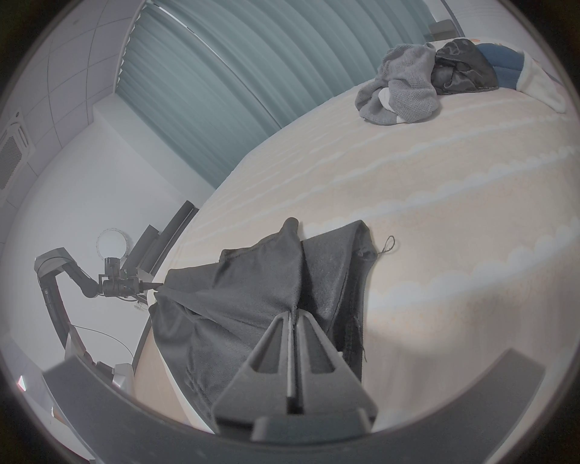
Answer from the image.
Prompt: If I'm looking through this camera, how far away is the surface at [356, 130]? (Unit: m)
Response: 0.260m

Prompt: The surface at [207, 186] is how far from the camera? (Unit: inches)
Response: 92.1in

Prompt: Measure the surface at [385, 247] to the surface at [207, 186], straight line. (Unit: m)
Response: 2.761m

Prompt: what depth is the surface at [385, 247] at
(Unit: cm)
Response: 10.8cm

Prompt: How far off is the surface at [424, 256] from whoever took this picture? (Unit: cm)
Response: 8.5cm

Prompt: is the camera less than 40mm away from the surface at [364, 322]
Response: No

